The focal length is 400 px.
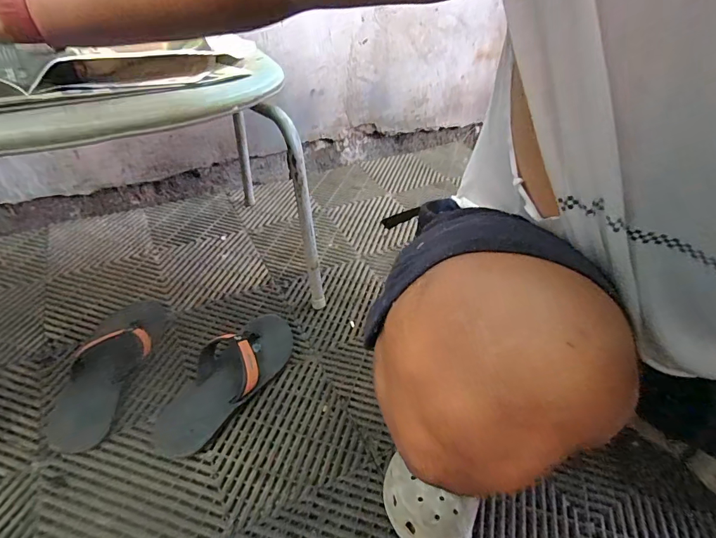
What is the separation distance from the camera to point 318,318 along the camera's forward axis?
0.78m

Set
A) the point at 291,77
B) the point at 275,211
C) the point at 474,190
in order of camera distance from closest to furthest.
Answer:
the point at 474,190 < the point at 275,211 < the point at 291,77

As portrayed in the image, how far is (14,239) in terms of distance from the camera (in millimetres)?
898

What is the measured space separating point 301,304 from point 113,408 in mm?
350

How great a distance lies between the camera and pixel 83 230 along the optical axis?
0.92 meters

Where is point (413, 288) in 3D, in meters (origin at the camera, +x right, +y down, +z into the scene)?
(0.031, 0.011, 0.227)

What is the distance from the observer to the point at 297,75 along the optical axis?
46.80 inches

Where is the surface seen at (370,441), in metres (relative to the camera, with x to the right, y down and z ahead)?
(0.018, 0.253, 0.594)

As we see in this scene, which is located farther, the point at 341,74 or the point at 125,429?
the point at 341,74

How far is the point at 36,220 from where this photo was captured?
1053 millimetres

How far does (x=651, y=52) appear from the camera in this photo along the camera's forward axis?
166mm

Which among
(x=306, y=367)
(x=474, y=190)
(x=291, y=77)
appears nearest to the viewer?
(x=474, y=190)

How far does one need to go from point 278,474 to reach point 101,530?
217 mm

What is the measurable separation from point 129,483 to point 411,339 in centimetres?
52.8

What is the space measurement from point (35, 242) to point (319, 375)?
0.72 meters

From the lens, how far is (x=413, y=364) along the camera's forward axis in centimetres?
20.1

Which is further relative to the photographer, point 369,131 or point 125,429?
point 369,131

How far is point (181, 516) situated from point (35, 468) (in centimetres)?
21.9

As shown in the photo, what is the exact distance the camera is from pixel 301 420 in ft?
2.02

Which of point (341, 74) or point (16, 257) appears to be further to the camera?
point (341, 74)

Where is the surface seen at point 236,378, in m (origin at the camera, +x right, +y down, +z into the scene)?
(-0.185, 0.167, 0.617)

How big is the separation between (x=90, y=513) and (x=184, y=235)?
590 mm

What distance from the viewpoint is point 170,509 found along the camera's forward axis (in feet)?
1.70
